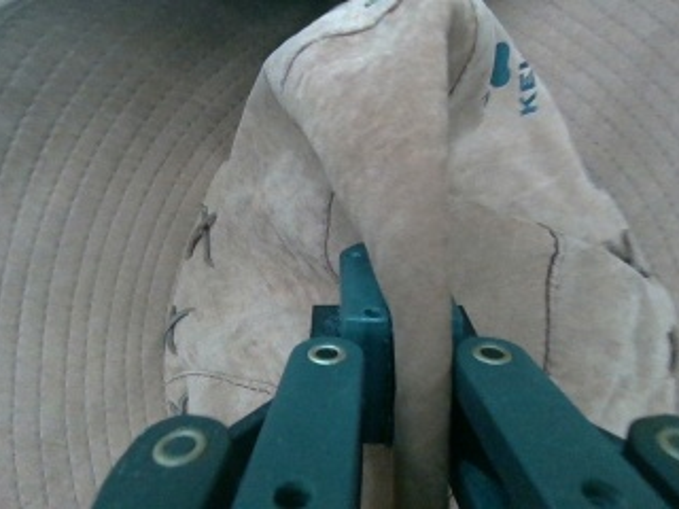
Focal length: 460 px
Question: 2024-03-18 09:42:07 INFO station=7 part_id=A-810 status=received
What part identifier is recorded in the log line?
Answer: The identifier is A-810.

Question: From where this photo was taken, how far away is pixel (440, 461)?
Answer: roughly 7.9 centimetres

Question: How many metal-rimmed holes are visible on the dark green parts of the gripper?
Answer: Four metal-rimmed holes are visible on the gripper.

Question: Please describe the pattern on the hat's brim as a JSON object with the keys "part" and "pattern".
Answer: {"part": "brim", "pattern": "concentric curved lines of stitching"}

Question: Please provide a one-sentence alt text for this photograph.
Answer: A robotic gripper closes on a fold in the crown of a beige, suede-like hat.

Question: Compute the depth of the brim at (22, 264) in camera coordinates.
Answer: roughly 17.2 centimetres

